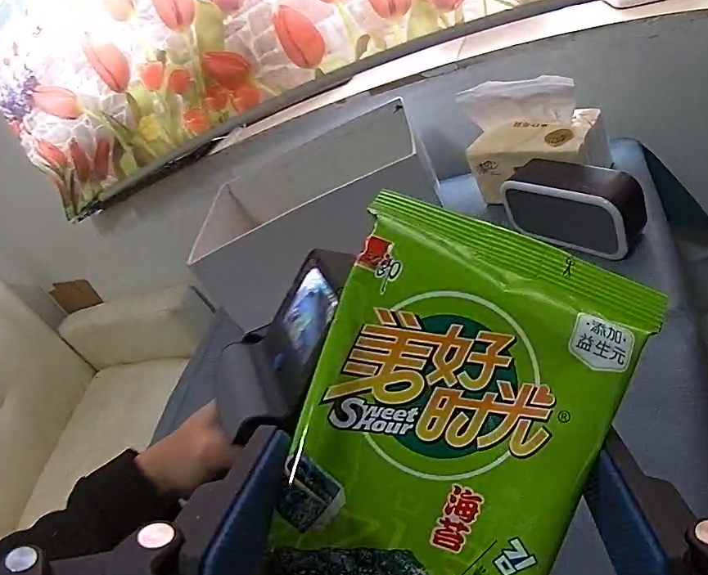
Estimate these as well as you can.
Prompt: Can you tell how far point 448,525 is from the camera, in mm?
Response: about 96 mm

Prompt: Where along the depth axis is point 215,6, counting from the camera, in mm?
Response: about 632 mm

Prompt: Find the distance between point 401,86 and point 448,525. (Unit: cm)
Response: about 68.5 cm

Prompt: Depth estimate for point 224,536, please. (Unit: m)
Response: about 0.080 m

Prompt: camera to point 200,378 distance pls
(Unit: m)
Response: about 0.600 m

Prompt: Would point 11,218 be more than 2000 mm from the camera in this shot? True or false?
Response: false

